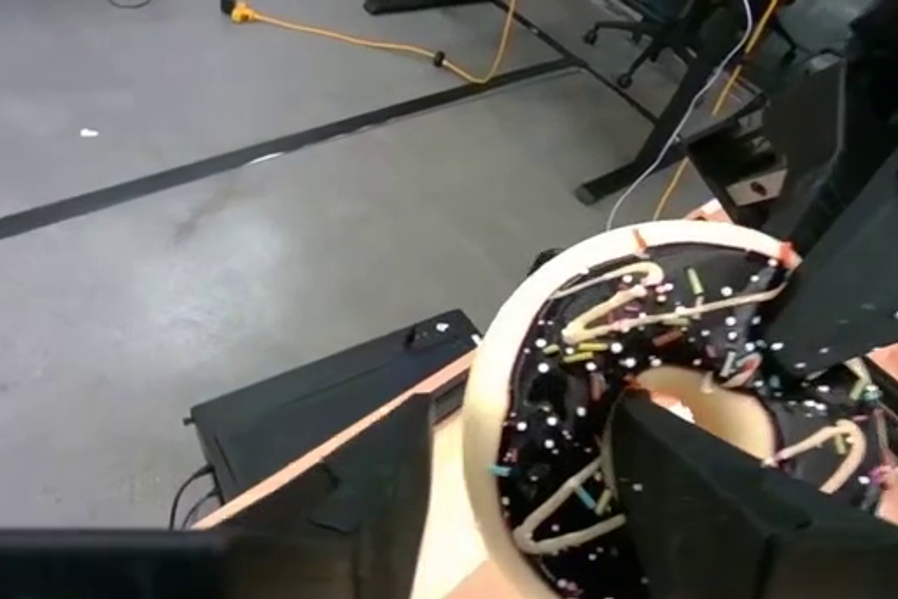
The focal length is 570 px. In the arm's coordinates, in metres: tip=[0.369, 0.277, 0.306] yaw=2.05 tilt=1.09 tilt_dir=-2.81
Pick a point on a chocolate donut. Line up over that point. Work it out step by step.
Chocolate donut: at (566, 407)
Spot straight below the gripper: (528, 420)
Offset right in the image: about 0.007 m
Offset up in the image: about 0.003 m
Image right, in the arm's axes = (cos(yaw), sin(yaw)) = (cos(2.05), sin(2.05)) = (-0.461, 0.887)
Image up, in the arm's axes = (-sin(yaw), cos(yaw)) = (-0.887, -0.461)
Move = offset right * image right + offset up * image up = 0.007 * (-0.461, 0.887) + 0.003 * (-0.887, -0.461) = (-0.006, 0.005) m
New position = tip + move = (0.369, 0.277) + (-0.006, 0.005) = (0.363, 0.282) m
Length of the move = sqrt((-0.006)^2 + 0.005^2) = 0.008 m
Lined up before moving (within 0.02 m)? 0.008 < 0.02, so yes
